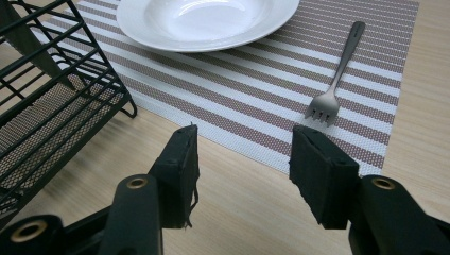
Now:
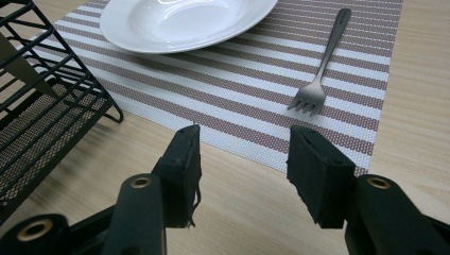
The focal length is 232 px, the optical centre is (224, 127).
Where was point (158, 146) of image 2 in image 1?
hidden
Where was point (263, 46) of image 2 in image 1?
[280, 52]
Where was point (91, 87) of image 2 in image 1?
[112, 82]
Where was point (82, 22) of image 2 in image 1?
[94, 12]
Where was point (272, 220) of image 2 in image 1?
[285, 225]
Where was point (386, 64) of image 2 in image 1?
[398, 80]
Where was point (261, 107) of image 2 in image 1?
[276, 113]
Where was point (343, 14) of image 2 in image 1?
[357, 27]
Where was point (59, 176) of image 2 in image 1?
[73, 169]
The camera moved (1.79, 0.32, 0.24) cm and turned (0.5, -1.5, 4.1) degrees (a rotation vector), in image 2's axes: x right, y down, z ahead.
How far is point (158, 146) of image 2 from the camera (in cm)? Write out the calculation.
Same point in image 1: hidden, so can't triangulate
Estimated depth ≈ 19.1 cm
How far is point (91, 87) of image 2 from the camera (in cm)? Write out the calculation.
Same point in image 1: (112, 82)
Lens distortion: small
Without the rotation = (112, 82) rotated by (-0.5, 1.5, -4.1) degrees = (117, 92)
Parallax in x = 117 − 91 = 26 px
Pixels from centre = 117 − 224 = -107 px
Depth = (focal length × move right − pixels from centre × move ahead) / parallax = (232 × 1.79 − (-107) × 0.24) / 26 = (415.28 − (-25.68)) / 26 = 440.96 / 26 = 17.0 cm
